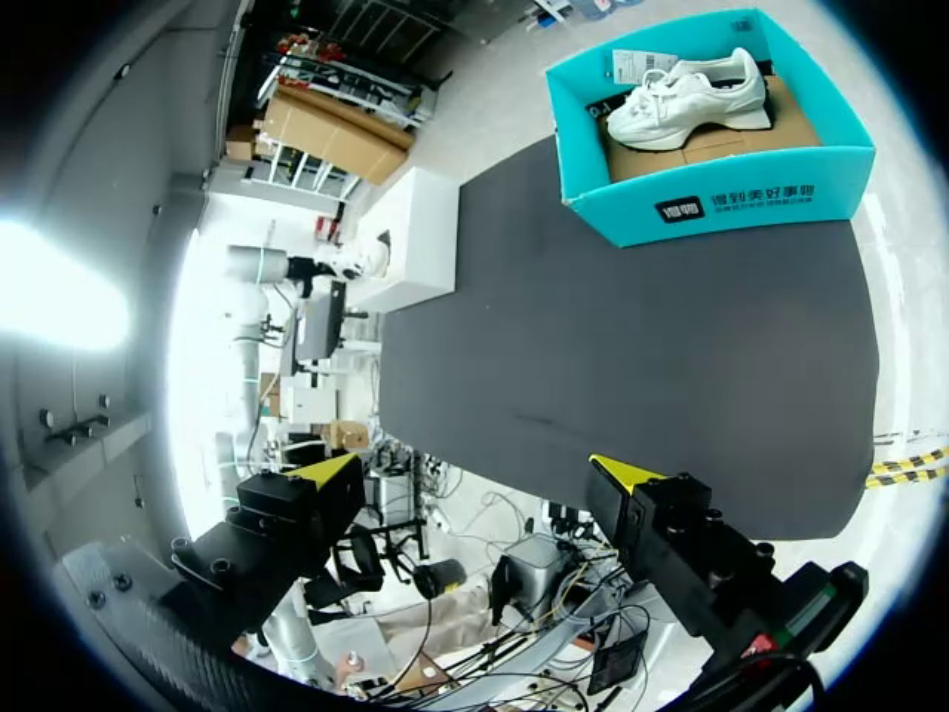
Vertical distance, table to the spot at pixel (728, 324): 0.00 m
